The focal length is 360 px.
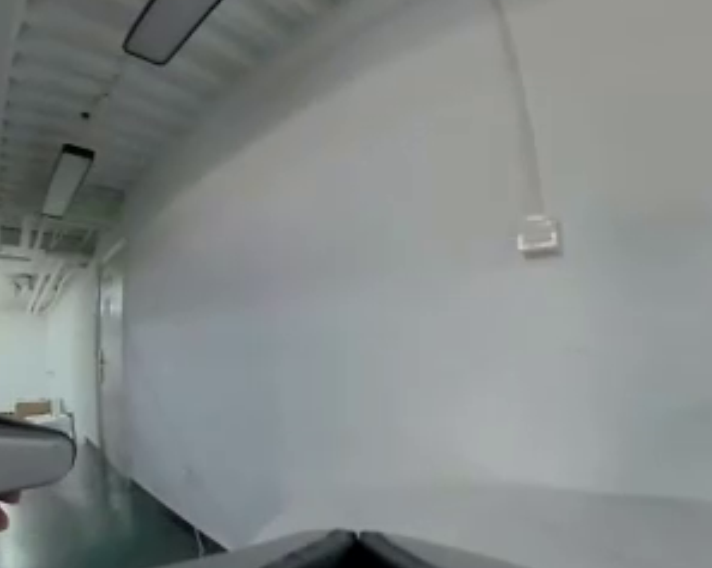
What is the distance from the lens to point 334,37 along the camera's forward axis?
1.43 m

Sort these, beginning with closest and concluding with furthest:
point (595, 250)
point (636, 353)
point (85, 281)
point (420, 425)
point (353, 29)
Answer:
point (636, 353), point (595, 250), point (420, 425), point (353, 29), point (85, 281)

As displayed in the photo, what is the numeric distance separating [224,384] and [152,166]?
202.8 cm

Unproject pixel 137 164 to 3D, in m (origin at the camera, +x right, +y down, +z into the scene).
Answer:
(-1.702, -1.001, 2.643)

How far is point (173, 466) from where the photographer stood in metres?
1.83

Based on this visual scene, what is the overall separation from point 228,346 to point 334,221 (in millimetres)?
754

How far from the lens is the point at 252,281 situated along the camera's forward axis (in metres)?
1.49

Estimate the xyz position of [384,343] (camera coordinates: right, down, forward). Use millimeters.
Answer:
(83, 170, 1027)

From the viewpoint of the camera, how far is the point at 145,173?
2.75 metres

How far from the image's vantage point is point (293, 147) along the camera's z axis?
1.46 meters

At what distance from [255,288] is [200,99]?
139.0 cm

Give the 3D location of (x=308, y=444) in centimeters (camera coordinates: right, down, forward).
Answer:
(-16.8, 54.8, 115.7)

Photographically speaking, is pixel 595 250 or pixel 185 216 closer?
pixel 595 250

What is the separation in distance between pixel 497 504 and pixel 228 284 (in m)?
1.38

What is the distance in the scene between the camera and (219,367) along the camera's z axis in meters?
1.58

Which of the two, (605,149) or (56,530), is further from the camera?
(56,530)

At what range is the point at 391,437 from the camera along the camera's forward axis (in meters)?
0.95

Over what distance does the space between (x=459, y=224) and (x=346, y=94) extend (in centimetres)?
72.4

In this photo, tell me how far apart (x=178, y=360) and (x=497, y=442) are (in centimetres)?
174.6

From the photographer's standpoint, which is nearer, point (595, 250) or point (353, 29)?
point (595, 250)

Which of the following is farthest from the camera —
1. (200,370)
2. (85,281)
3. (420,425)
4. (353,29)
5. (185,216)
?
(85,281)

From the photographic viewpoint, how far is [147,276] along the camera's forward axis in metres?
2.37

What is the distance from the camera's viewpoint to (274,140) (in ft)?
5.10
